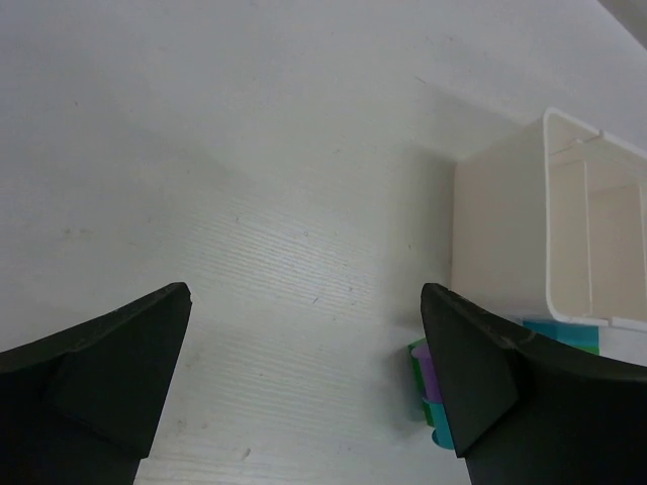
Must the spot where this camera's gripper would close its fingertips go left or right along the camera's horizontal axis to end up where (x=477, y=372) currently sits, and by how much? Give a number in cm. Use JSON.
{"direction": "right", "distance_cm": 4.4}

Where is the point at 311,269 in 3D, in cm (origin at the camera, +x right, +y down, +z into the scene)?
(-0.9, 1.4, 26.7)

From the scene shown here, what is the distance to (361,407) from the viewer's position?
0.272 metres

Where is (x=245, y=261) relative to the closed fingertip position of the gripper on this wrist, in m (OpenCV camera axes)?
(-0.044, -0.008, 0.097)

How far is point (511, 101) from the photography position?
1.275 feet

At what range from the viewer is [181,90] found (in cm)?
24.0

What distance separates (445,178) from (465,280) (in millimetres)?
89

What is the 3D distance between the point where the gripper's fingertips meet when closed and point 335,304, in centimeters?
12.6

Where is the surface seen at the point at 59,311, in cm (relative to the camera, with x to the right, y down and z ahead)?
(-13.5, 3.2, 19.9)

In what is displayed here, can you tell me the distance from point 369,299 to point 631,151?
0.764ft

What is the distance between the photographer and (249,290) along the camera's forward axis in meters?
0.246

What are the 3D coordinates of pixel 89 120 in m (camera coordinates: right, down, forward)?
(-0.130, -0.070, 0.215)

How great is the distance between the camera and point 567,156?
0.314 metres

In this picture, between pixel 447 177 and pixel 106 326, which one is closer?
pixel 106 326

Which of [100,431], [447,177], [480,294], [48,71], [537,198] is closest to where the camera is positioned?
[100,431]

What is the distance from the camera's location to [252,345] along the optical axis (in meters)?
0.242

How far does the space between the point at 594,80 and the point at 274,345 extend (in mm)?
496

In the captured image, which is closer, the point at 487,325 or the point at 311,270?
the point at 487,325

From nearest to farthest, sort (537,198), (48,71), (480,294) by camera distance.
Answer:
(48,71), (537,198), (480,294)

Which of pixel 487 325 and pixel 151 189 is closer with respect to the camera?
pixel 487 325

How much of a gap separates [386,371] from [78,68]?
10.62 inches

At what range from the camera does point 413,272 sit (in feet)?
1.009

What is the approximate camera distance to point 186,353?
0.737 feet

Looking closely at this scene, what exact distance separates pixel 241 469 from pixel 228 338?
0.076 m

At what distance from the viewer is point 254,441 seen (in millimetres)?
236

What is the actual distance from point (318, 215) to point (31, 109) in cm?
17.2

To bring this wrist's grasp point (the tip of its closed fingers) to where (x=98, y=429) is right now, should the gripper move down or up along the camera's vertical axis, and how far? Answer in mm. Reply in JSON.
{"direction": "down", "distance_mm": 25}
